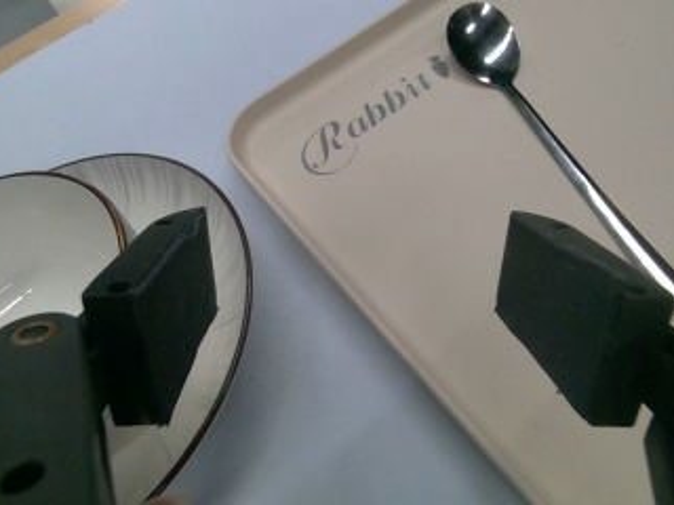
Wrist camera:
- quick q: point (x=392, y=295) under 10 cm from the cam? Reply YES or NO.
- NO
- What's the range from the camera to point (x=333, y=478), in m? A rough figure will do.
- 0.16 m or so.
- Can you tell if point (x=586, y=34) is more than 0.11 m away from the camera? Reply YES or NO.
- YES
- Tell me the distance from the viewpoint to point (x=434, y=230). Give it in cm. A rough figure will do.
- Around 20 cm.
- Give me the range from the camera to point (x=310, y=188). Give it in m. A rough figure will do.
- It's about 0.23 m away.
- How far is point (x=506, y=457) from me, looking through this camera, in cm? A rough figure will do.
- Around 15 cm.
